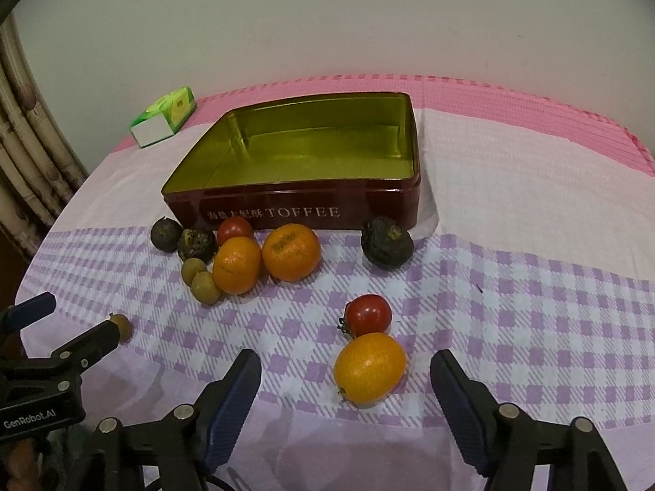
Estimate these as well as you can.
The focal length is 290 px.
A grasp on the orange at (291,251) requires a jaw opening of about 4 cm.
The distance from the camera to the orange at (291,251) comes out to 19 cm.
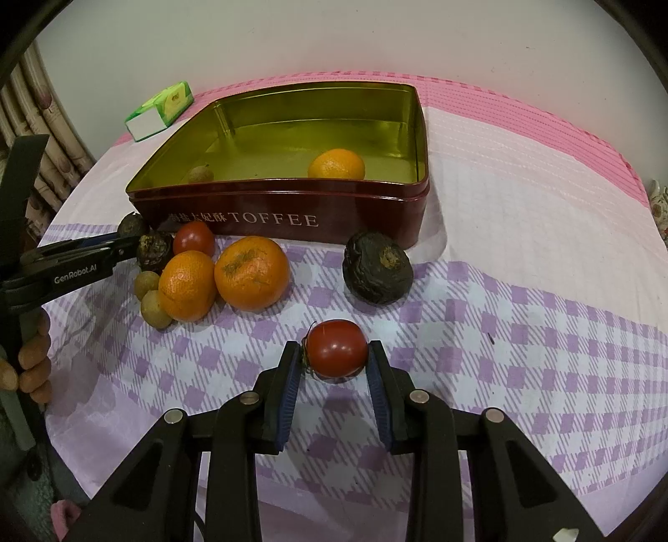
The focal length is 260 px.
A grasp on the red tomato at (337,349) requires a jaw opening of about 3 cm.
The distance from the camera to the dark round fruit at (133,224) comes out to 18 cm.
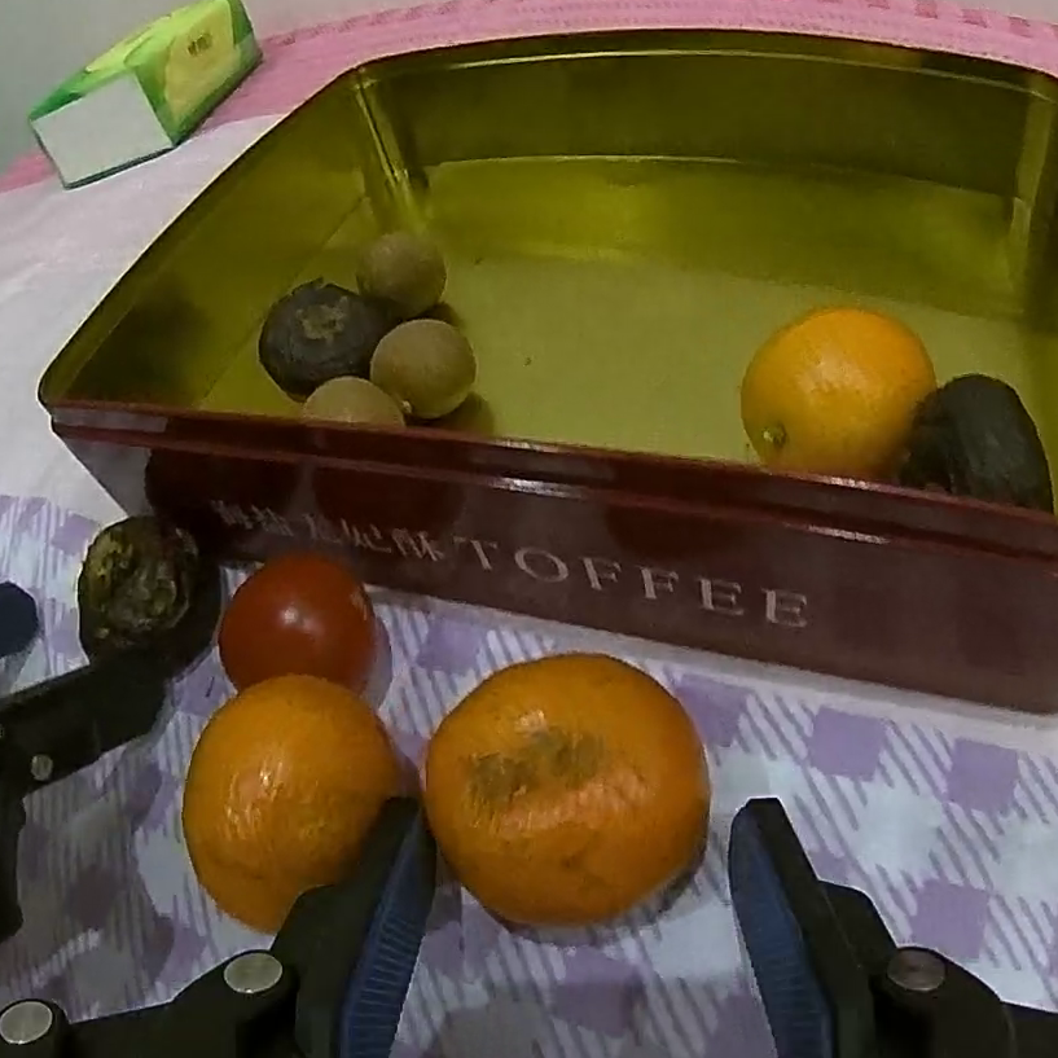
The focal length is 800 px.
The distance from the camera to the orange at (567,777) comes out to 10 cm.
